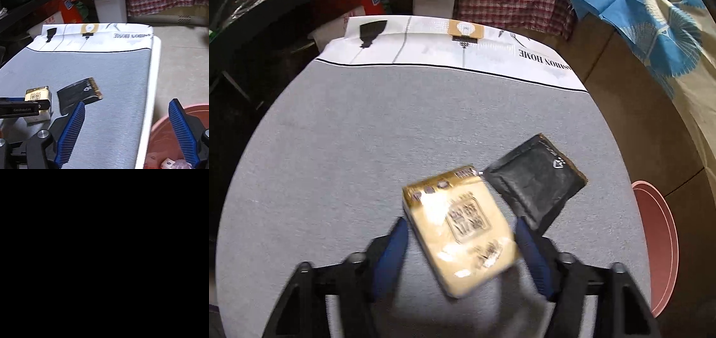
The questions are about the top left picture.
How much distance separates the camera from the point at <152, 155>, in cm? 31.6 cm
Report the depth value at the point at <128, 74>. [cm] 31.9 cm
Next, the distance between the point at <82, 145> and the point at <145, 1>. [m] 1.065 m
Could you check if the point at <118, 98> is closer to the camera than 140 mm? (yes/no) No
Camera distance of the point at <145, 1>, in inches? 38.9 in
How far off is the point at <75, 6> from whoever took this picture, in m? 0.918 m
